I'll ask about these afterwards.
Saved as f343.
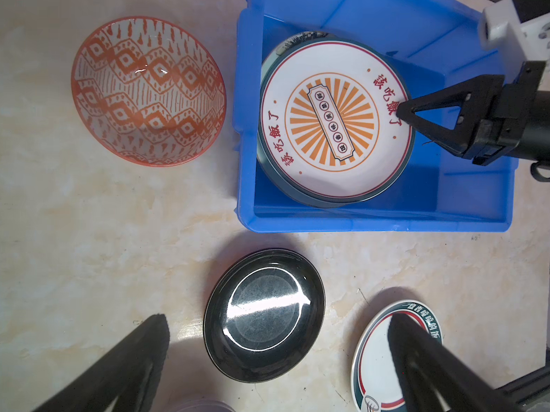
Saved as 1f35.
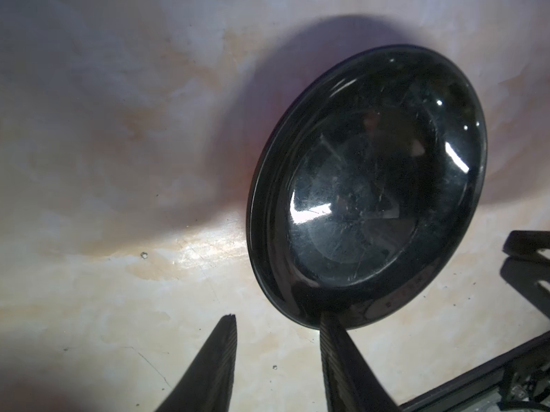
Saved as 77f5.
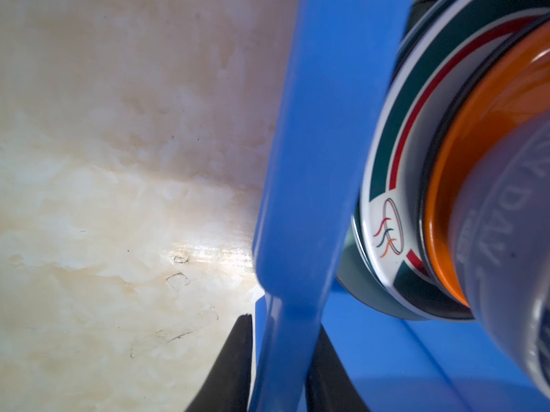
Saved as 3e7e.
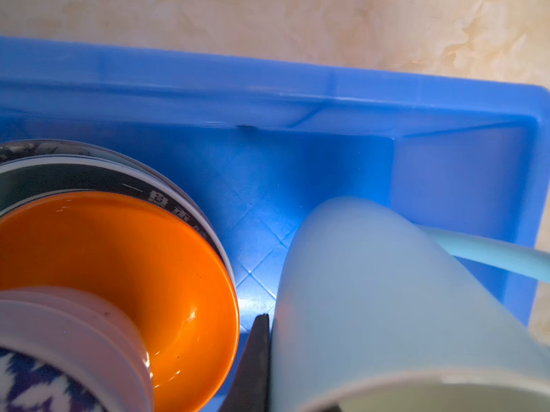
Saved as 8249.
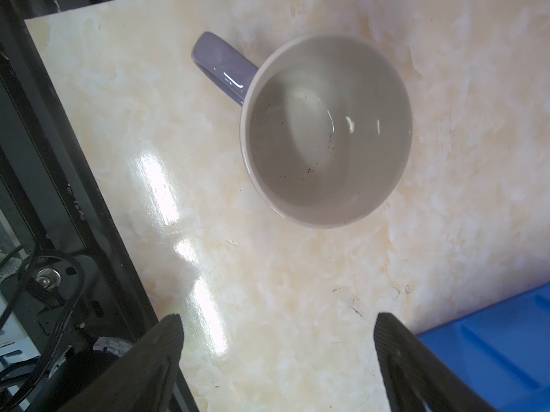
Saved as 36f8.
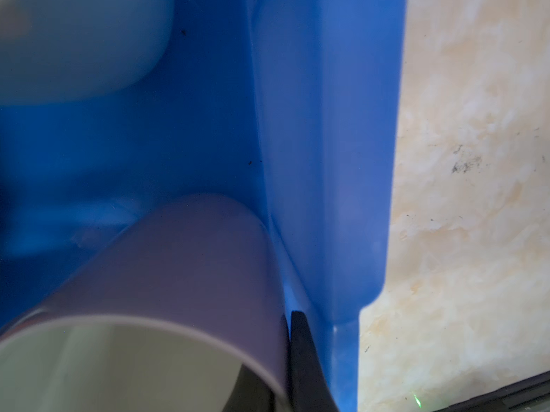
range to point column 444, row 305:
237 millimeters
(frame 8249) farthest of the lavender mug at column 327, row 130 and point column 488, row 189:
point column 488, row 189
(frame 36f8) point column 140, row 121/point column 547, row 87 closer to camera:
point column 140, row 121
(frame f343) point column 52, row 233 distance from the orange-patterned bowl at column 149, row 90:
158 millimeters
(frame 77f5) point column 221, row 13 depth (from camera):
118 millimeters
